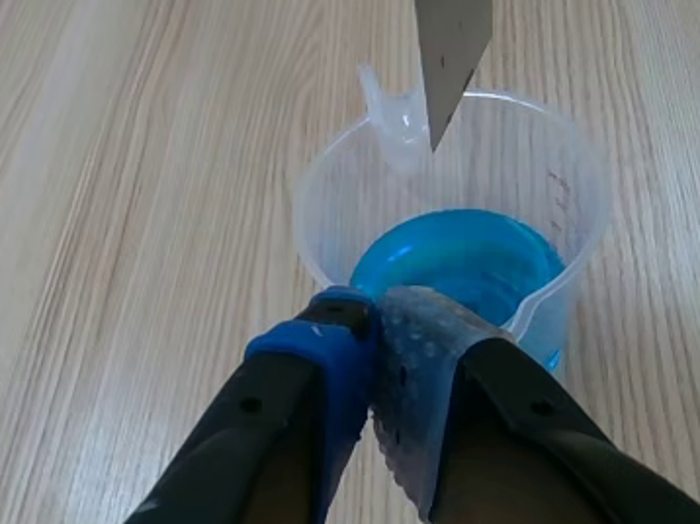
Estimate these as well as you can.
Comparing the point at (x=264, y=372) with the point at (x=327, y=124), the object at greater depth is the point at (x=327, y=124).
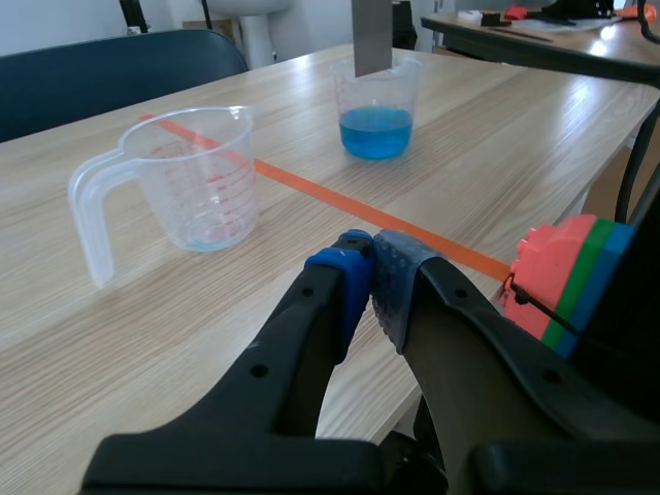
Comparing the point at (x=633, y=95) with the point at (x=217, y=129), the object at greater depth is the point at (x=633, y=95).
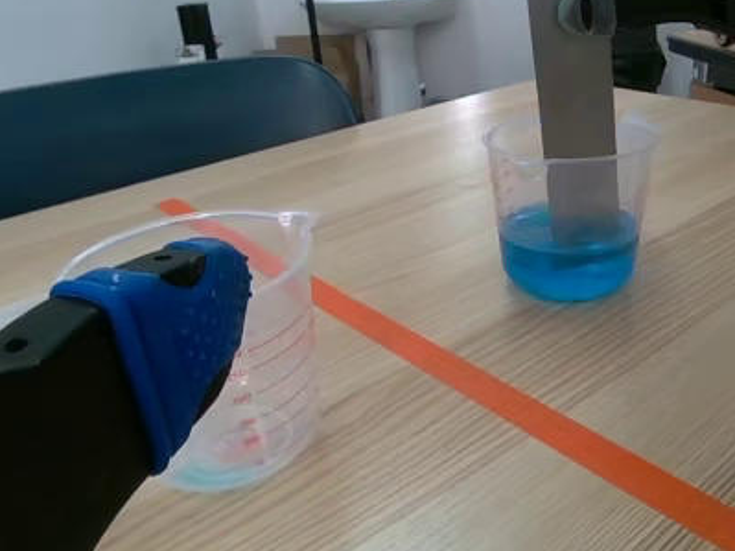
Comparing the point at (x=583, y=373) with the point at (x=518, y=65), the object at greater depth is the point at (x=518, y=65).
